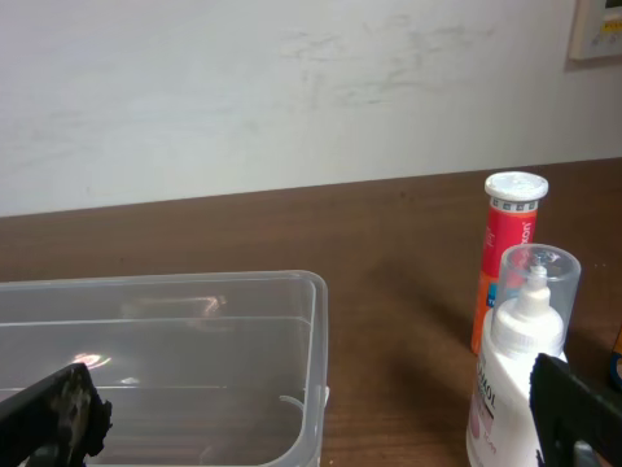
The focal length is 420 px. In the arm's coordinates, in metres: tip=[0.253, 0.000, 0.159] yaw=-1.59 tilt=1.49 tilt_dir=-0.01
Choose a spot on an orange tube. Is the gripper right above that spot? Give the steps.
Orange tube: pixel (504, 231)
Where the gripper would land: below the image
Error right in the image ~ 0.121 m
Error up in the image ~ 0.161 m
Image right, in the arm's axes = (cos(yaw), sin(yaw)) = (cos(-1.59), sin(-1.59)) = (-0.019, -1.000)
Image up, in the arm's axes = (-sin(yaw), cos(yaw)) = (1.000, -0.019)
Move = error right * image right + error up * image up = 0.121 * (-0.019, -1.000) + 0.161 * (1.000, -0.019) = (0.159, -0.124) m
Goal = tip + move = (0.253, 0.000) + (0.159, -0.124) = (0.412, -0.124) m
Length of the move = sqrt(0.159**2 + (-0.124)**2) = 0.202 m
Lined up (within 0.02 m)? 0.202 >= 0.02, so no
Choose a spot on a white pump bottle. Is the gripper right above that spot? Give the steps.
White pump bottle: pixel (513, 378)
Where the gripper would land: below the image
Error right in the image ~ 0.086 m
Error up in the image ~ 0.063 m
Image right, in the arm's axes = (cos(yaw), sin(yaw)) = (cos(-1.59), sin(-1.59)) = (-0.019, -1.000)
Image up, in the arm's axes = (-sin(yaw), cos(yaw)) = (1.000, -0.019)
Move = error right * image right + error up * image up = 0.086 * (-0.019, -1.000) + 0.063 * (1.000, -0.019) = (0.061, -0.087) m
Goal = tip + move = (0.253, 0.000) + (0.061, -0.087) = (0.314, -0.087) m
Length of the move = sqrt(0.061**2 + (-0.087)**2) = 0.106 m
Lined up (within 0.02 m)? 0.106 >= 0.02, so no
